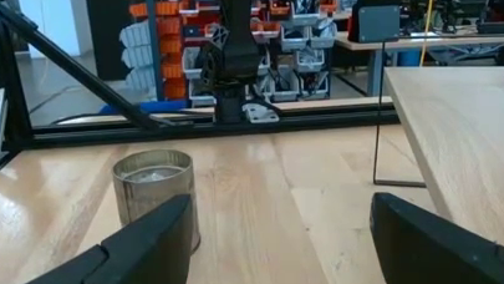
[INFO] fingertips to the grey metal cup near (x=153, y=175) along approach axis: 24.7cm
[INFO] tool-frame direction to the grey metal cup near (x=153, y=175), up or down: down
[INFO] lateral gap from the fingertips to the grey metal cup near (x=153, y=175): left: 9.2cm
